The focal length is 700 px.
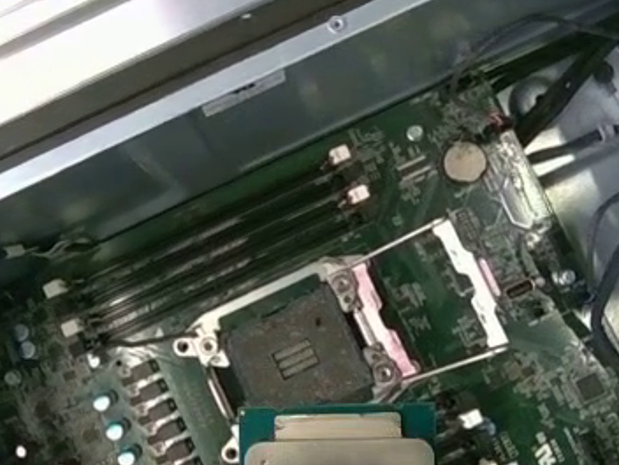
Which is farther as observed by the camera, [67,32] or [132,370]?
[67,32]

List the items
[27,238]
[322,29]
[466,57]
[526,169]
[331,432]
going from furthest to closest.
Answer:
[526,169] > [466,57] > [27,238] > [322,29] > [331,432]

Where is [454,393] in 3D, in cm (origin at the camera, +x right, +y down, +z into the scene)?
(6.8, 7.5, 32.5)

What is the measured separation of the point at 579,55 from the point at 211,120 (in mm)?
210

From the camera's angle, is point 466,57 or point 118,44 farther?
point 118,44

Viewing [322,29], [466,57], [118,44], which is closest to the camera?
[322,29]

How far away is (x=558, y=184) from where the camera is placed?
1.167 ft

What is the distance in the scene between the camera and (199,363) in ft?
1.090

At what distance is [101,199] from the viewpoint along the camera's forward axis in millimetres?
286

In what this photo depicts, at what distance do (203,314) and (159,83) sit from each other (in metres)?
0.162

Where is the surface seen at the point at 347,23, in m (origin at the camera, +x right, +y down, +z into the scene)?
(0.010, -0.058, 0.196)

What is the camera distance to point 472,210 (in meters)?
0.340

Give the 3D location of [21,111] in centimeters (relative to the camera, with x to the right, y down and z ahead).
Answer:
(-15.3, -6.4, 37.1)

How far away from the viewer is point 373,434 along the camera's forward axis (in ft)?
0.527

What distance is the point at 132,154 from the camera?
0.244 metres

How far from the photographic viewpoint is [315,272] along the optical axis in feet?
1.100

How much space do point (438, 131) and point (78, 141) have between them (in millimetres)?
200

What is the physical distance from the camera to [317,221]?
337mm

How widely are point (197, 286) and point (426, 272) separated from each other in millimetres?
110

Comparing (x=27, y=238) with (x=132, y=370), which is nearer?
(x=27, y=238)

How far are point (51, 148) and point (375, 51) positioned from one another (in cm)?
11.9

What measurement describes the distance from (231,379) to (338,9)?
19.3cm

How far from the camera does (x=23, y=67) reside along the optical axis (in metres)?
0.374
